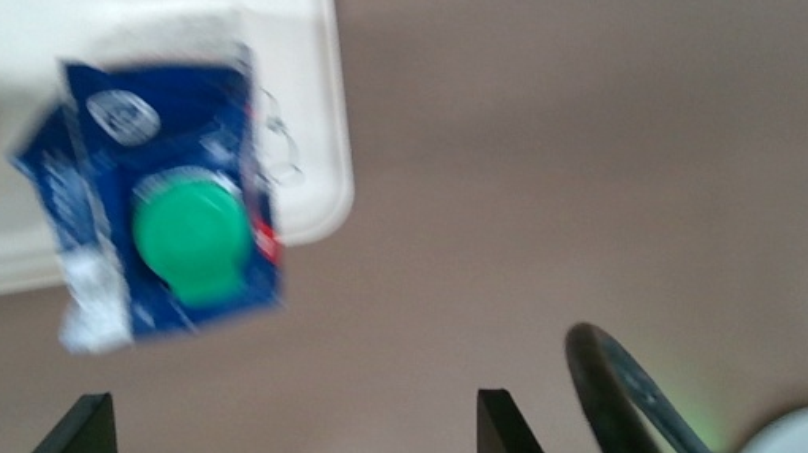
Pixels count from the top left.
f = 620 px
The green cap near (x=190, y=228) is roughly 0.04 metres across.
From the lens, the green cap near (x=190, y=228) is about 0.18 metres away.
